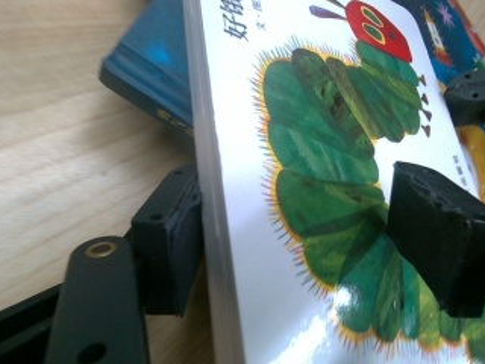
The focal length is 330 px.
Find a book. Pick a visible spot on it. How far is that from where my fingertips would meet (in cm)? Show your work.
Where the fingertips would meet: pixel (294, 203), depth: about 11.4 cm
Book: pixel (144, 65), depth: about 9.3 cm
Forward = object depth - fingertip depth = 9.3 - 11.4 = -2.1 cm
Right of the fingertips: about -4.4 cm
Down from the fingertips: about -4.0 cm
Distance = sqrt(forward^2 + right^2 + down^2) = sqrt((-2.1)^2 + (-4.4)^2 + (-4.0)^2) = 6.3 cm
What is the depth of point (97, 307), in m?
0.051
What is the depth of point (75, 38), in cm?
11.3
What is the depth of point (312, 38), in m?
0.112
